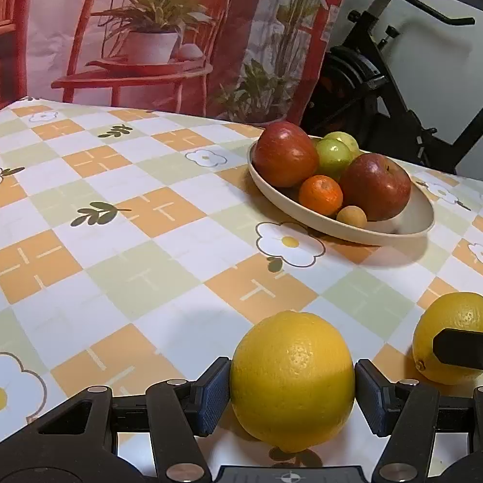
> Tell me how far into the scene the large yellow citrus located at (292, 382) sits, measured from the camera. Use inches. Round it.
Around 5 in.
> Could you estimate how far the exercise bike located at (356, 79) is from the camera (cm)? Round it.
Around 120 cm.
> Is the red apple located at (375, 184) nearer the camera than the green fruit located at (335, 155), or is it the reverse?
The red apple.
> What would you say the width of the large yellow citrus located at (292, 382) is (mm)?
Around 48 mm.
